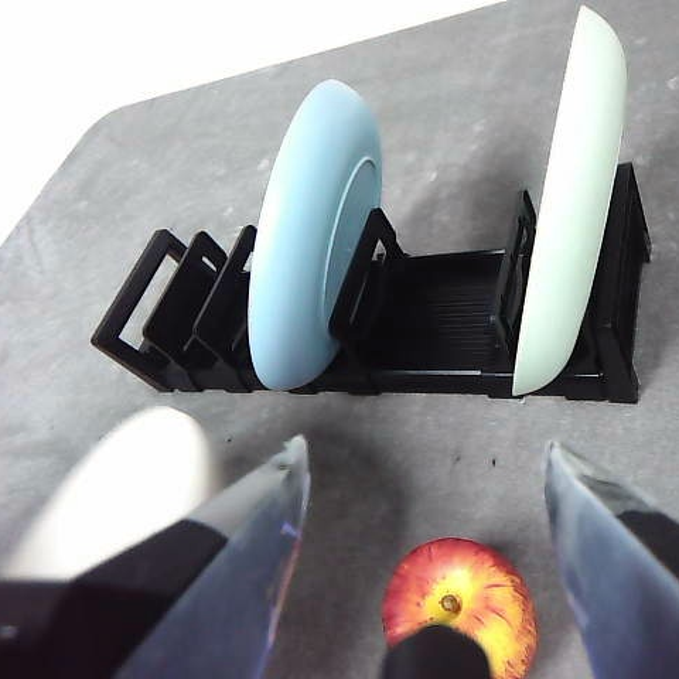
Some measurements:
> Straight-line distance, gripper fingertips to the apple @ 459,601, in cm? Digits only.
18.7
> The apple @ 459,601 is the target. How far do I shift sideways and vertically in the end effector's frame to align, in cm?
right: 1.5, then down: 14.7
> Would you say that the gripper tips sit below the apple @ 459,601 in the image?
no
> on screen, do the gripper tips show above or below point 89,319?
below
